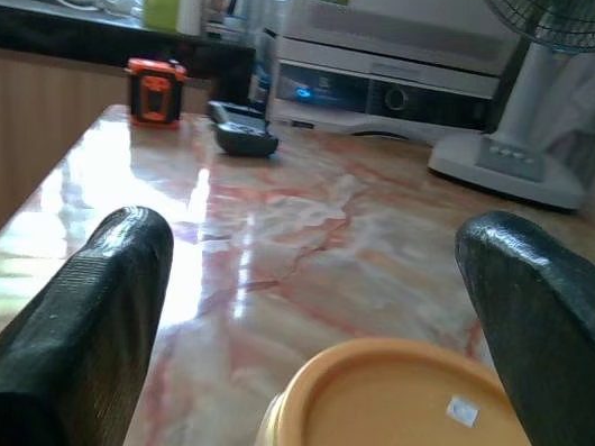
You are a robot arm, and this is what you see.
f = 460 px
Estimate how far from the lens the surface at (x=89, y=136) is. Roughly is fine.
23 in.
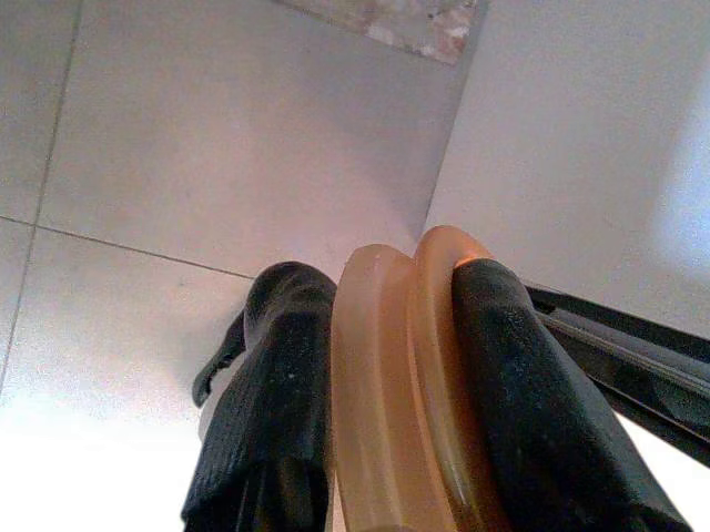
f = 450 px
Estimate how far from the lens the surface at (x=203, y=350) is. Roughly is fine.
25 in.
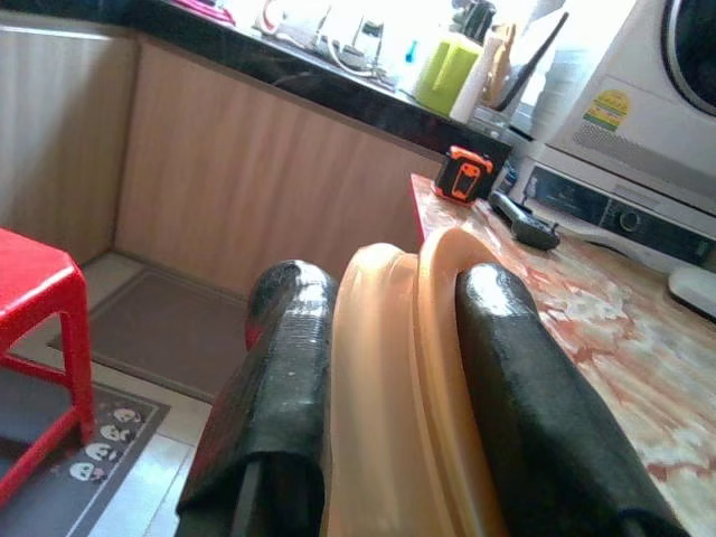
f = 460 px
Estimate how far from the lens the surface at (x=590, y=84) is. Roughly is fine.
38 in.
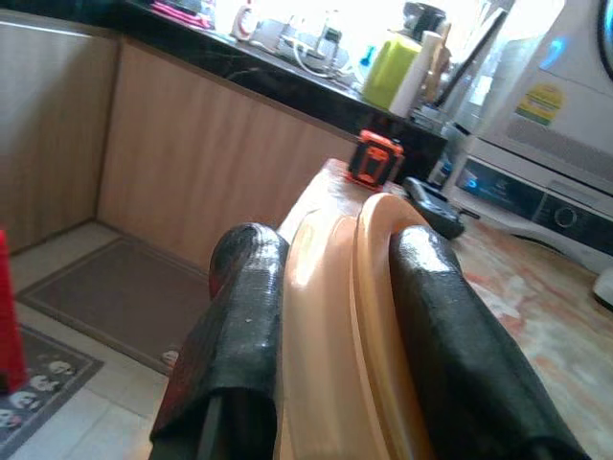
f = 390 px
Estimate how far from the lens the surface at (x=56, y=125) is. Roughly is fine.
41 in.
